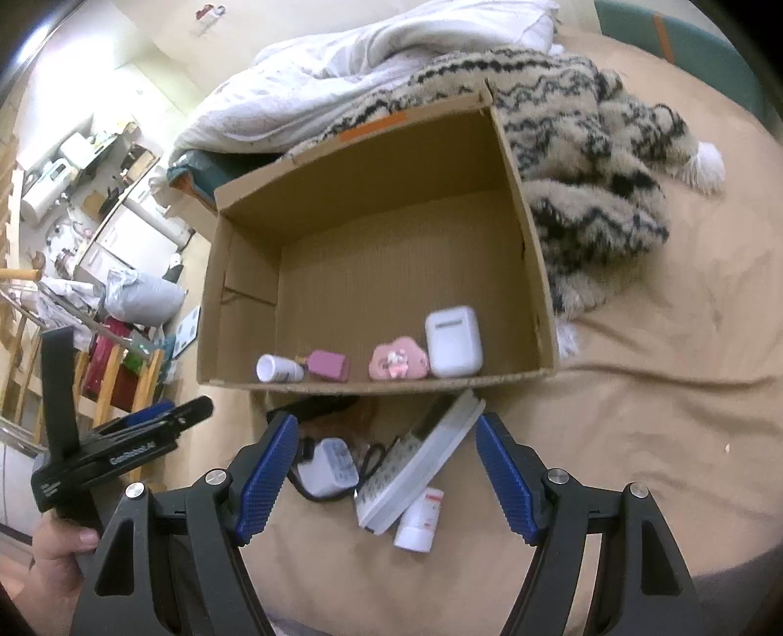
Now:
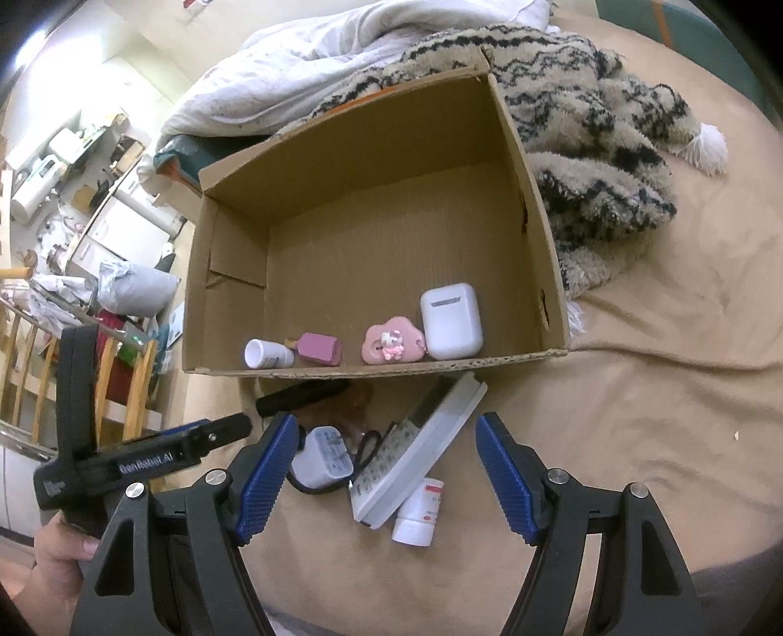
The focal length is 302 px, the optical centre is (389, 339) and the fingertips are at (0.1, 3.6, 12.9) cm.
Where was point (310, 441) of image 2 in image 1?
[319, 452]
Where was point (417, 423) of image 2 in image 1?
[420, 437]
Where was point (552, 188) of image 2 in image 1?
[550, 216]
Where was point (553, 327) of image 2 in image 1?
[545, 349]
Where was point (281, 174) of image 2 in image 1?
[295, 198]
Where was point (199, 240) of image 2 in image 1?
[215, 258]
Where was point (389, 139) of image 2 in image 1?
[397, 167]
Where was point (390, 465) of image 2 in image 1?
[393, 475]
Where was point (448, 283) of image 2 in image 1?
[451, 306]
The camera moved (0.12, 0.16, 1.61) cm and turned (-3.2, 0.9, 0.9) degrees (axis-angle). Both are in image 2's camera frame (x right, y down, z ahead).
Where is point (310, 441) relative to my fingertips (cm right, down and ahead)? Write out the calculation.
In image 1: (319, 452)
Lens distortion: small
Corrected for the turn = (319, 452) rotated by (3.2, -0.9, -0.9) degrees = (317, 435)
Shift in x = 317 - 310 = 7 px, too small to triangulate
Depth: about 20.9 cm
Right of the camera: about -5.8 cm
Down from the camera: about 7.6 cm
Offset = (right, down, depth) - fingertips = (-5.8, 7.6, 20.9) - (0.1, 3.6, 12.9) = (-5.9, 4.0, 8.0) cm
Between the fingers? no
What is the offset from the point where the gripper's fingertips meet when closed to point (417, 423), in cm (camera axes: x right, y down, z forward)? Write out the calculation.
In image 1: (420, 437)
Lens distortion: small
Corrected for the turn = (420, 437) rotated by (3.2, -0.9, -0.9) degrees = (416, 418)
Shift in y = 418 - 423 = -5 px, too small to triangulate
Depth: about 19.1 cm
Right of the camera: about 1.8 cm
Down from the camera: about 5.5 cm
Offset = (right, down, depth) - fingertips = (1.8, 5.5, 19.1) - (0.1, 3.6, 12.9) = (1.7, 1.9, 6.2) cm
Between the fingers? no
